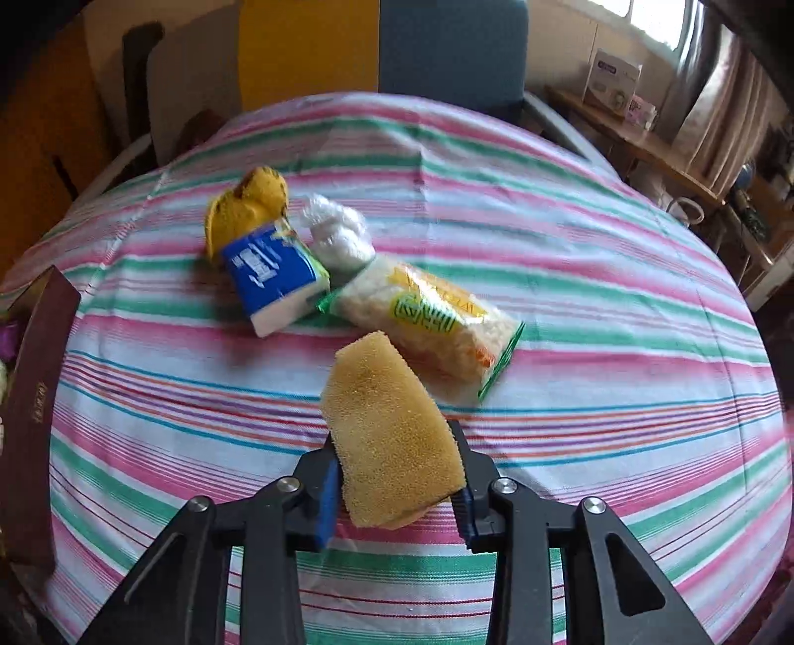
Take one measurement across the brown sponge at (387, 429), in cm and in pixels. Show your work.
Actual span: about 3.7 cm
Edges: (335, 448), (439, 411)
Apparent span = sqrt((439 - 335)^2 + (448 - 411)^2) = 110 px
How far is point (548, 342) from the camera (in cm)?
18.3
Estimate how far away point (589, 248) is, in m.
0.232
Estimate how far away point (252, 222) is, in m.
0.192
